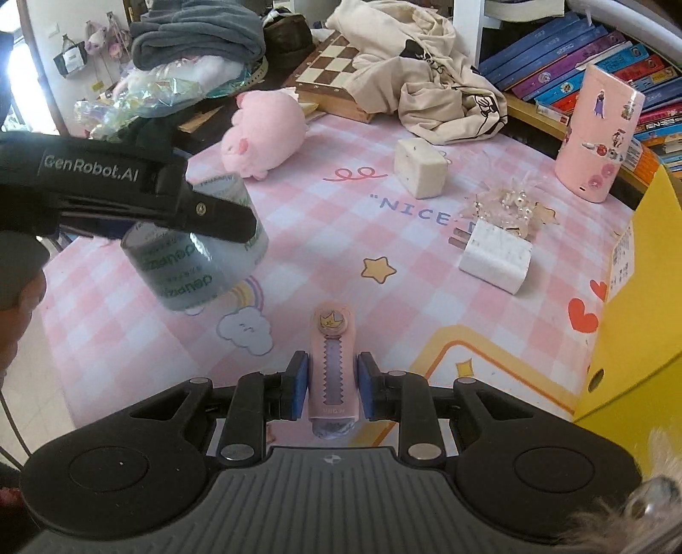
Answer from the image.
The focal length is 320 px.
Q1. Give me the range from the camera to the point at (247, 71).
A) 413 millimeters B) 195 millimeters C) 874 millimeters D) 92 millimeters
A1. A)

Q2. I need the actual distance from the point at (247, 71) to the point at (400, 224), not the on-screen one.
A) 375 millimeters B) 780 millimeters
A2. A)

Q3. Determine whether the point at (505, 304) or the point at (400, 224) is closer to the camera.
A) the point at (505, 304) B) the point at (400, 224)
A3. A)

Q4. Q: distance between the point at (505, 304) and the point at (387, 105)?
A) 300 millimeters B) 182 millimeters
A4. A)

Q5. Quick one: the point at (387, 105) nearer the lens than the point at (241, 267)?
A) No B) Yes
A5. A)

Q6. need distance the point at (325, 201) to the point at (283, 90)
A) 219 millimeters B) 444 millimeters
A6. A)

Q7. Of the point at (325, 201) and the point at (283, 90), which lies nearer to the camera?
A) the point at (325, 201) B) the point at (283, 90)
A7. A)

